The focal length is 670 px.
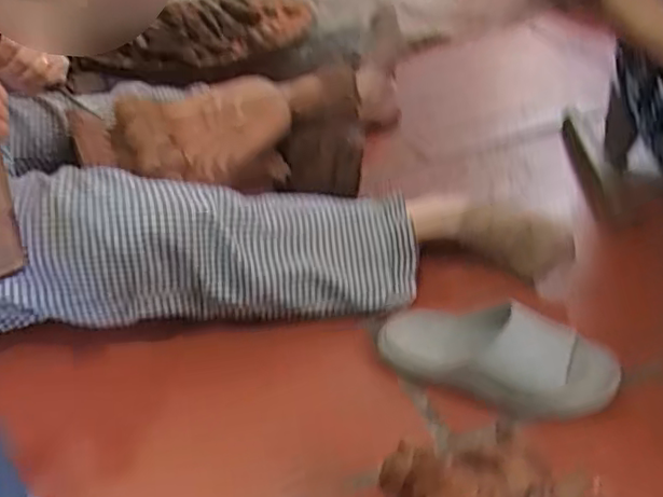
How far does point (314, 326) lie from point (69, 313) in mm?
284

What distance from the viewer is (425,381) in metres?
0.734

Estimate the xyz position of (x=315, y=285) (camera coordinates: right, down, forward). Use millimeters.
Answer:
(-19, 44, 797)

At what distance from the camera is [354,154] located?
3.111 feet

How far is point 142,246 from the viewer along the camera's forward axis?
737 mm

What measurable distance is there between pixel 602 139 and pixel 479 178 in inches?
9.56

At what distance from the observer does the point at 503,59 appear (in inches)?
56.48

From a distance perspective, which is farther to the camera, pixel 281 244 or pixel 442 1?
pixel 442 1

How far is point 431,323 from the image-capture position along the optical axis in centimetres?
77.6

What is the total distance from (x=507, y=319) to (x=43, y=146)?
0.669m

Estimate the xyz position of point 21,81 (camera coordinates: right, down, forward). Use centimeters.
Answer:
(-35.1, -18.9, 75.2)

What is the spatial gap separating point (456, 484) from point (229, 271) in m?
0.347

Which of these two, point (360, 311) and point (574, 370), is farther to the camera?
point (360, 311)

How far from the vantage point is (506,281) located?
849mm

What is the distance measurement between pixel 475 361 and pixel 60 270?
45.9 centimetres

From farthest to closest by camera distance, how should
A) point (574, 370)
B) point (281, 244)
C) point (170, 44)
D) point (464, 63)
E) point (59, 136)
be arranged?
point (464, 63) → point (170, 44) → point (59, 136) → point (281, 244) → point (574, 370)

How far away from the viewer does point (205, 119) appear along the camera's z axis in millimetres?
880

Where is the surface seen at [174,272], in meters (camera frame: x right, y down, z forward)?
(-0.176, 0.027, 0.747)

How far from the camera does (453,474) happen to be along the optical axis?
0.562 m

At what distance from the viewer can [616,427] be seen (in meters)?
0.686

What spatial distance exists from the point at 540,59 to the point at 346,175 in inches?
25.01

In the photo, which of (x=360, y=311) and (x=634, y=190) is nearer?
(x=360, y=311)

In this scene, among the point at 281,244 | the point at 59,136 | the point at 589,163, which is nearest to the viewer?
the point at 281,244
